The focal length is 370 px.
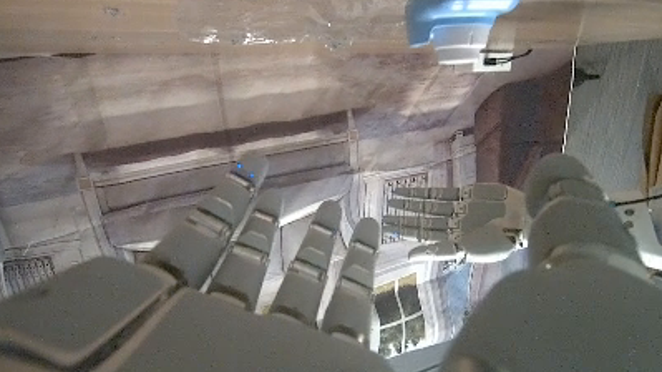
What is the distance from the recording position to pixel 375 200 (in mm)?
1010

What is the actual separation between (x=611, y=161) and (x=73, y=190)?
2315 millimetres

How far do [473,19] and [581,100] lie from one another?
2198 mm

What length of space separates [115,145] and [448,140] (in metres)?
0.86

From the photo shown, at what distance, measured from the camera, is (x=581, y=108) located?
6.765ft

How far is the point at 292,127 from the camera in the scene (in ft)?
2.93

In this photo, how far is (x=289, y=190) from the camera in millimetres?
899

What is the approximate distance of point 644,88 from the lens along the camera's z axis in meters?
1.85

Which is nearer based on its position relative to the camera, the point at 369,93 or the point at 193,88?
the point at 193,88

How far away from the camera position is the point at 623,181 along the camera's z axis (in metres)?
1.94

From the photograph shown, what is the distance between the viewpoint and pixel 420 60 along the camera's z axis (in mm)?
1031

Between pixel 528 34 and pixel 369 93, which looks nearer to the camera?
pixel 528 34

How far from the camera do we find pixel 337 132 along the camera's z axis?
3.066 feet

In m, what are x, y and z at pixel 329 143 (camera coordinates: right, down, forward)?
(-0.007, -0.093, 0.926)

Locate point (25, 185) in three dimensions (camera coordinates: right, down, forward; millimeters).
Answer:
(-604, -1, 698)

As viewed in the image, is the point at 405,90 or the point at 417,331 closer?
the point at 405,90

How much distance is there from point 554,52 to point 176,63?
111.0cm

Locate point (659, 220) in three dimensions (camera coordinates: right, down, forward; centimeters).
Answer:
(32.2, 3.3, 38.0)

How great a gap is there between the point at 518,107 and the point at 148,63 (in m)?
1.06

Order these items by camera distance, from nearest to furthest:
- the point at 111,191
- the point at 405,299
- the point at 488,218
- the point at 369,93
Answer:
the point at 488,218 → the point at 111,191 → the point at 369,93 → the point at 405,299

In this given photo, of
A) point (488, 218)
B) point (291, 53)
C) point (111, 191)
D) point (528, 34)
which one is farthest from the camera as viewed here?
point (291, 53)

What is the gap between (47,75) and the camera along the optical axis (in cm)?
68.4

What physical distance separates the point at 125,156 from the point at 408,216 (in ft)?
1.93
